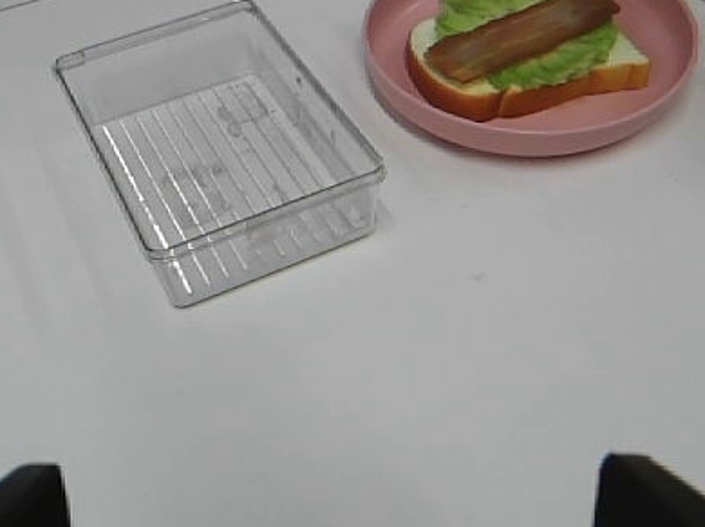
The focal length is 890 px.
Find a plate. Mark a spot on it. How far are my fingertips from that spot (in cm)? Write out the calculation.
Where the fingertips would meet: pixel (326, 521), depth ≈ 12.1 cm
Plate: pixel (658, 20), depth ≈ 58.5 cm
Forward = object depth - fingertip depth = 58.5 - 12.1 = 46.4 cm
Right of the fingertips ≈ 21.6 cm
Down from the fingertips ≈ -20.6 cm
Total distance = √(forward² + right² + down²) = √(46.4² + 21.6² + (-20.6)²) = 55.2 cm
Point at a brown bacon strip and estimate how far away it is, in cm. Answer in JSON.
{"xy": [465, 56], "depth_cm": 55.0}
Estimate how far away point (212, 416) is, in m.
0.427
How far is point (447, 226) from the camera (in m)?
0.502
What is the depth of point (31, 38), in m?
0.645
